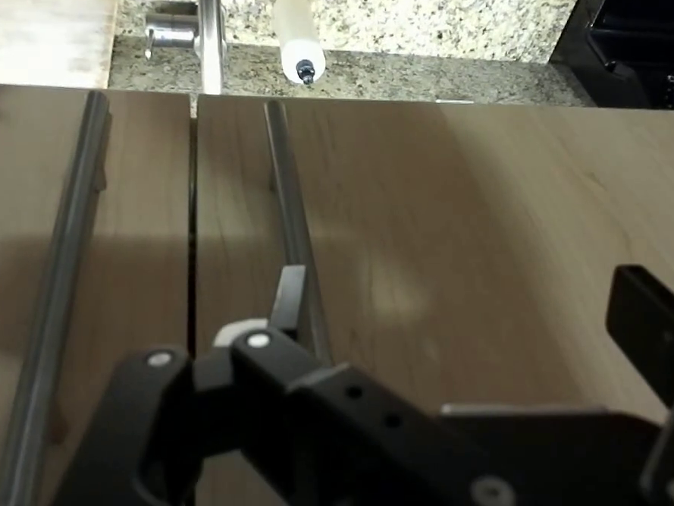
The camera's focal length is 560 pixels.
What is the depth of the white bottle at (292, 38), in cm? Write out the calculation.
Physical span: about 5.7 cm
Opposite edges: (279, 42), (316, 33)
Apparent span = sqrt((316 - 279)^2 + (42 - 33)^2) = 38 px
Depth = focal length * physical span / apparent span = 560 * 5.7 / 38 = 84.0 cm
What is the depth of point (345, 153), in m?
0.337
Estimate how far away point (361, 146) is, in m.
0.344
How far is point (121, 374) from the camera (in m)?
0.104
